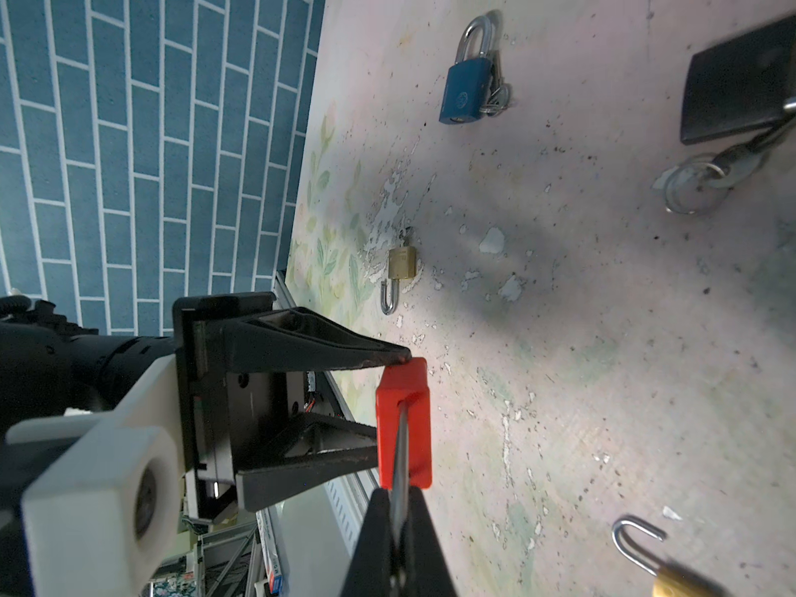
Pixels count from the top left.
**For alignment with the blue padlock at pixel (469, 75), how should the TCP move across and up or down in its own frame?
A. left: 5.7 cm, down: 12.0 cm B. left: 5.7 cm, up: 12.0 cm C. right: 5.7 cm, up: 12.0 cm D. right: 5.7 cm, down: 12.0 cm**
C

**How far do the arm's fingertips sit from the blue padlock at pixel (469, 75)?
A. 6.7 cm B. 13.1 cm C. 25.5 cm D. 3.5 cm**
C

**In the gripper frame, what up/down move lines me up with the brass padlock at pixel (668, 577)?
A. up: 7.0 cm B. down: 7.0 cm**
B

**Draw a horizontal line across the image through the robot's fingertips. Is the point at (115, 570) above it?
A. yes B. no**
B

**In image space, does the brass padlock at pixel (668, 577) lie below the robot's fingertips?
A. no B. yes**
B

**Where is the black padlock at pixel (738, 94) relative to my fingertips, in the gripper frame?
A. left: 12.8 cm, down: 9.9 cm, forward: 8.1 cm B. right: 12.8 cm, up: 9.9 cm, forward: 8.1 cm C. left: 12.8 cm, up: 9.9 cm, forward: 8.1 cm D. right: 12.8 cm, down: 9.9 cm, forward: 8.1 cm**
B

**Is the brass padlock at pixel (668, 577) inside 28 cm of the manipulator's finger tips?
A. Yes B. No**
A

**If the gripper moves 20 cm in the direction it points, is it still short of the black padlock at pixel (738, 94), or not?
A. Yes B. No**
B

